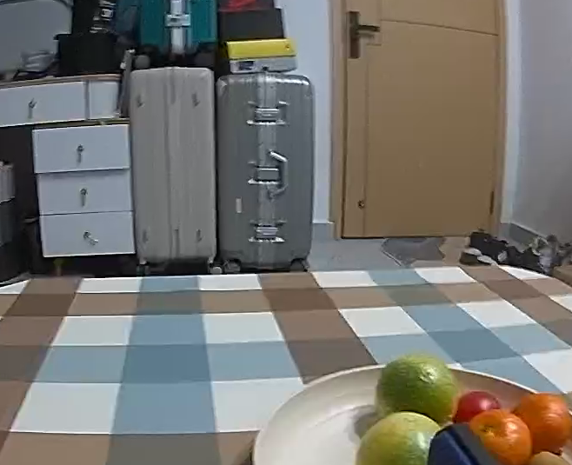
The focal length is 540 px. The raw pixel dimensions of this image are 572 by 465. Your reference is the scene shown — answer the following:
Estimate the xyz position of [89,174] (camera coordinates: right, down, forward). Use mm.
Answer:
(-801, -249, 2095)

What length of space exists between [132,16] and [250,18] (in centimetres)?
59.4

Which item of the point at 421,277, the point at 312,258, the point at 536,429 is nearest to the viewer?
the point at 536,429

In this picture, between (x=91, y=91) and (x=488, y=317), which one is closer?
(x=488, y=317)

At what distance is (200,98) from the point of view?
2170mm

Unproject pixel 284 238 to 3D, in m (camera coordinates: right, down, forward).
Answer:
(-0.006, 0.026, 2.382)

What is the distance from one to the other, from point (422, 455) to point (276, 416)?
0.354ft

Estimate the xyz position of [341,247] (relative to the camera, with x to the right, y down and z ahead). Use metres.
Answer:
(0.293, 0.075, 2.826)

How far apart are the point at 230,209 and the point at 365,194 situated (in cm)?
96.0

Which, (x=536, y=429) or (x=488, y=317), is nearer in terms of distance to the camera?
(x=536, y=429)

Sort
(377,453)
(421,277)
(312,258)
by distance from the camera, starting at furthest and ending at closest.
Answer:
(312,258), (421,277), (377,453)

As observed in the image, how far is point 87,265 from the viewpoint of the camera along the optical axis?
89.27 inches

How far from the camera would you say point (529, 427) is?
12.12 inches

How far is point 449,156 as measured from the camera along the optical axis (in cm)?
300.4

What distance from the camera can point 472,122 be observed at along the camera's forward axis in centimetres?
297.1

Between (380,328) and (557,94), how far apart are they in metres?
2.619

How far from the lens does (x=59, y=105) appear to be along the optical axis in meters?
1.970

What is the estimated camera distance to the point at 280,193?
7.619ft

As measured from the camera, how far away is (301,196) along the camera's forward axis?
234.9 centimetres

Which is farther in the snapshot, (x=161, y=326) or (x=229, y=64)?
(x=229, y=64)

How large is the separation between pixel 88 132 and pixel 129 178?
0.848 ft

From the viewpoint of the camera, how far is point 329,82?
275.9 centimetres

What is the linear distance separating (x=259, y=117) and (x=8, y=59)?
1262 mm
